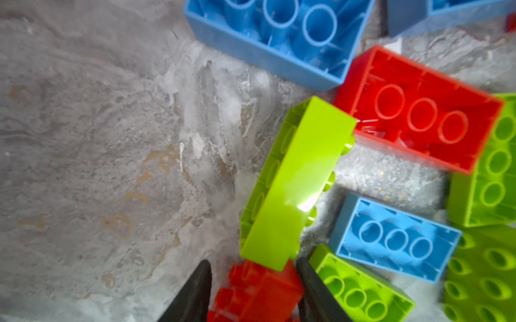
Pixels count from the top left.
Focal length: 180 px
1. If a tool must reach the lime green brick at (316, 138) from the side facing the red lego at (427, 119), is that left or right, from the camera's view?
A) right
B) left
A)
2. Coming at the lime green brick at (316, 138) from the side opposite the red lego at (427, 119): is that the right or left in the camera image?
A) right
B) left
B)
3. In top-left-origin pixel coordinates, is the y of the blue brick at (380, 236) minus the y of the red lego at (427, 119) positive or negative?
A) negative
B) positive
B)
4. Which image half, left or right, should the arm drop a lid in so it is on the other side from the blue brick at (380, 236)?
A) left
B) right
A)
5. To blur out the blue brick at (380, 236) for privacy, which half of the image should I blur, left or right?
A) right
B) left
A)
